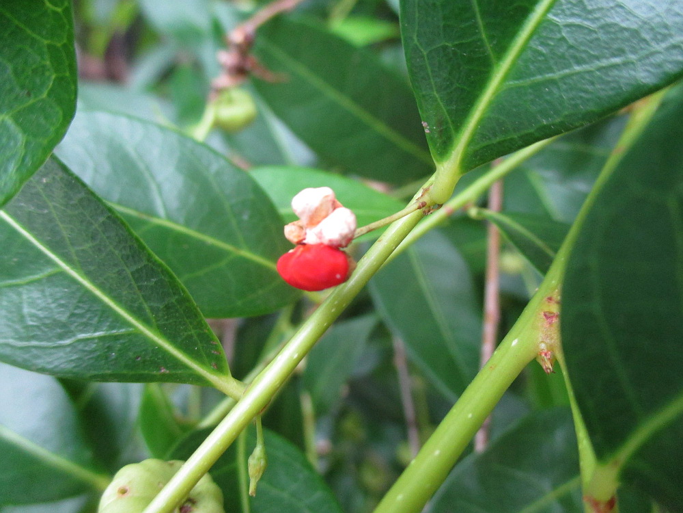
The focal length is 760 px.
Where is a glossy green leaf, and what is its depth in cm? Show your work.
Location: (186, 211)
Edges: (80, 114), (289, 301)
Span in the image = √((289 − 80)² + (301 − 114)²) = 280 px
Actual span ≈ 2.8 cm
Depth = focal length × actual span ÷ span in the image = 760 × 2.8 ÷ 280 = 7.6 cm
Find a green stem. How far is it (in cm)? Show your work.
Location: (471, 193)
Edges: (389, 258), (556, 137)
Span in the image = √((556 − 389)² + (258 − 137)²) = 206 px
Actual span ≈ 2.4 cm
Depth = focal length × actual span ÷ span in the image = 760 × 2.4 ÷ 206 = 8.9 cm
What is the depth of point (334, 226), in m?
0.060
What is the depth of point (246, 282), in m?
0.075
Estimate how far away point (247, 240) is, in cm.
7.6
